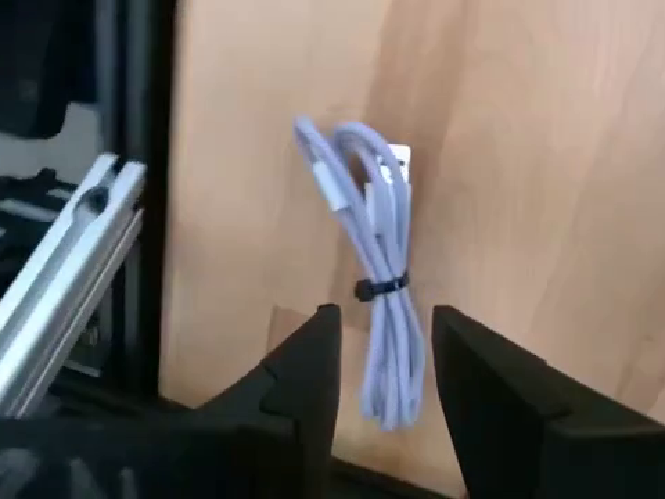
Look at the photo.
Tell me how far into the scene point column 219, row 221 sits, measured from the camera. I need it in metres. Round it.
0.16 m
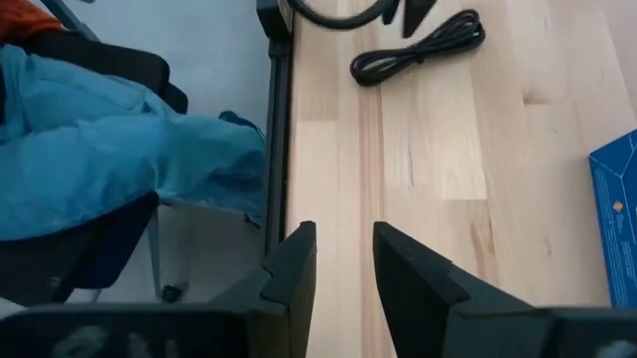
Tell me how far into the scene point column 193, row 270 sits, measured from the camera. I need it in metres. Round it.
1.09 m
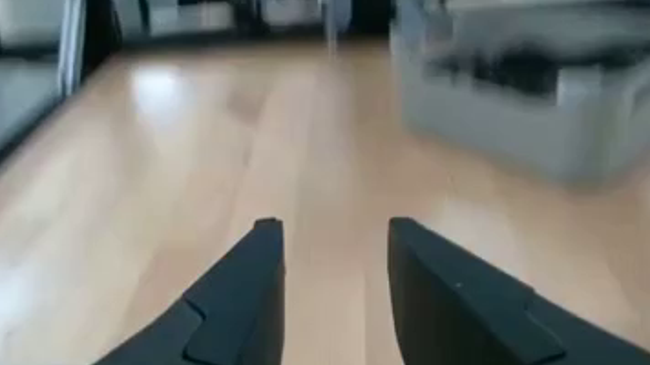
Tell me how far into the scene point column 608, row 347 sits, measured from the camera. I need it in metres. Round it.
0.07 m
